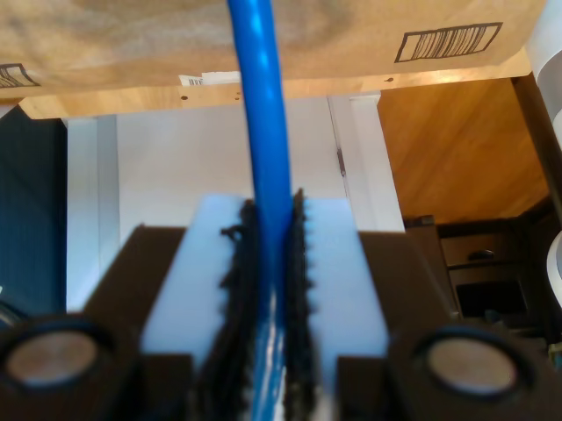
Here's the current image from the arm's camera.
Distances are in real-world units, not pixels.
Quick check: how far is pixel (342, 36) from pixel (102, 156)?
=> My estimate is 149.9 centimetres.
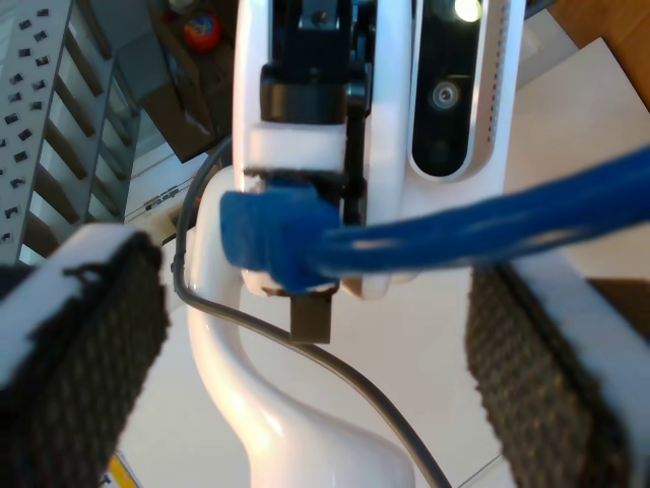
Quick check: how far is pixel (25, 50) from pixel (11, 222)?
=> My estimate is 85.4 centimetres.
